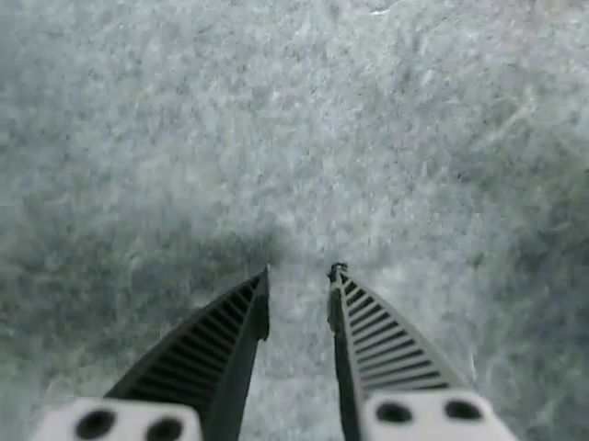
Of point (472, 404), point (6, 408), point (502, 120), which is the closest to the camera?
point (472, 404)

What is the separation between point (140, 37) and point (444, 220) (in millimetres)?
138

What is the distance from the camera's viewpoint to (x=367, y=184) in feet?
0.52

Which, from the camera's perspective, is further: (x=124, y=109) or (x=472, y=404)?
(x=124, y=109)

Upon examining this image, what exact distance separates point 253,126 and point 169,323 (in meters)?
0.08

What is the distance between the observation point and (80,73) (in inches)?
6.33

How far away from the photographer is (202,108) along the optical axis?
161 millimetres

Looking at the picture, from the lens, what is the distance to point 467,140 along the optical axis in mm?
162

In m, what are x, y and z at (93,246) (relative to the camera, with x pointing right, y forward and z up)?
(-0.072, 0.150, -0.010)

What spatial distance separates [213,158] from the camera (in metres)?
0.16

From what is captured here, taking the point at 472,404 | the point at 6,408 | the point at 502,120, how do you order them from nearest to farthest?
the point at 472,404
the point at 6,408
the point at 502,120

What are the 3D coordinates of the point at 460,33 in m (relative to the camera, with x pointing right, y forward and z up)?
(0.068, 0.171, 0.076)

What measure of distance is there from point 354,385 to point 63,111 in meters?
0.14

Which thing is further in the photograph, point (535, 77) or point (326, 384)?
point (535, 77)

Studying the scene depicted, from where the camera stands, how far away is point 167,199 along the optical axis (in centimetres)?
15.4

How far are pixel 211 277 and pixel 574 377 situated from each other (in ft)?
0.44

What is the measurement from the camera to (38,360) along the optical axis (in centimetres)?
14.4

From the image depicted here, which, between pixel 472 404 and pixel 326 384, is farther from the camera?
pixel 326 384

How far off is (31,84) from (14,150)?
26 mm

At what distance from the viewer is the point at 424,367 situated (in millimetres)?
86

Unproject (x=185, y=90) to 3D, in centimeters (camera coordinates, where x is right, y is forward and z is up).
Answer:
(-4.2, 16.2, 5.0)

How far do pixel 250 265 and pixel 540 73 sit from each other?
0.14m

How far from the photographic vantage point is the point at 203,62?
16.4cm
